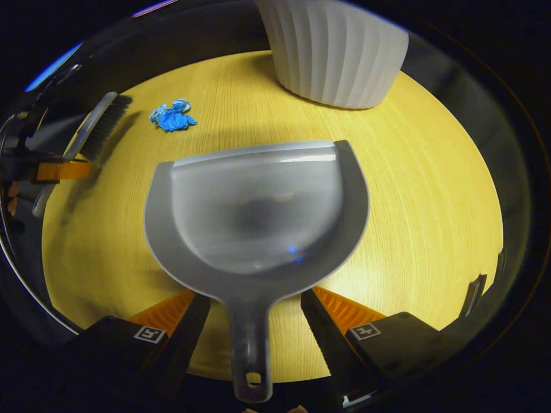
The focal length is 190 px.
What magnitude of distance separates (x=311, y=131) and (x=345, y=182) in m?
0.088

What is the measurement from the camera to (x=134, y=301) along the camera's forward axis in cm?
14.2

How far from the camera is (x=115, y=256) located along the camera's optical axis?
6.23 inches

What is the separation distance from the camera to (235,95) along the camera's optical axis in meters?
0.224

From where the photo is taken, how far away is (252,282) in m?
0.132

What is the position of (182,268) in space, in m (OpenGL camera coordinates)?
(-0.074, -0.057, -0.126)

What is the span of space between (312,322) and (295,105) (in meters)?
0.273

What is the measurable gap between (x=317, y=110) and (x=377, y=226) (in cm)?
18.0

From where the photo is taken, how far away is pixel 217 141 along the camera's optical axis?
20.1cm

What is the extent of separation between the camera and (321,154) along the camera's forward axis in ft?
0.567

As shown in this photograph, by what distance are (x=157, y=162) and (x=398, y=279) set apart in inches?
12.76

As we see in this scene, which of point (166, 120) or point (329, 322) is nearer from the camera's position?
point (329, 322)

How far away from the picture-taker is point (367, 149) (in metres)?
0.193

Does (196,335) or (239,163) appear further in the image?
(239,163)

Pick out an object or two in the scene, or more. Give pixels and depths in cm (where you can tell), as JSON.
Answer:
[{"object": "white ribbed garbage bin", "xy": [335, 51]}, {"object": "blue paper", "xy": [173, 117], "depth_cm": 19.9}, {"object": "grey dustpan", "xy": [255, 212], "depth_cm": 16.4}]

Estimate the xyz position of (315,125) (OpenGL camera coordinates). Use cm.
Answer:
(5.3, 11.3, -20.6)

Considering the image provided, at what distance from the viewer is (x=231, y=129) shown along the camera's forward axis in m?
0.205
